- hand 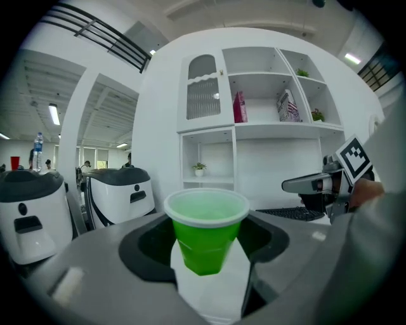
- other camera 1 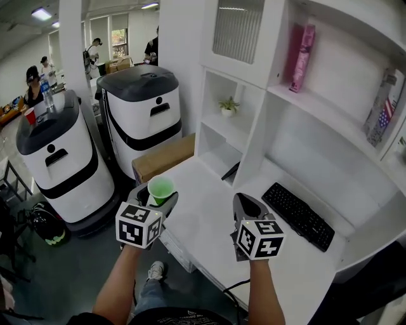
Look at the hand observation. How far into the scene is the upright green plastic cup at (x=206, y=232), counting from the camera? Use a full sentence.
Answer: The camera sees the upright green plastic cup at (x=206, y=232) at a depth of 6.6 cm.
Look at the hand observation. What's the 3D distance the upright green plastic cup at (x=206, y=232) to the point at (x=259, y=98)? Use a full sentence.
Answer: As the crow flies, the upright green plastic cup at (x=206, y=232) to the point at (x=259, y=98) is 83.6 cm.
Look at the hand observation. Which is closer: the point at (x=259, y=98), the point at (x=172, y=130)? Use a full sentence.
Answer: Of the two, the point at (x=259, y=98) and the point at (x=172, y=130), the one nearest the camera is the point at (x=259, y=98).
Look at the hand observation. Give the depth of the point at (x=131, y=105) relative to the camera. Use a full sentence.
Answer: Relative to the camera, the point at (x=131, y=105) sits at a depth of 150.4 cm.
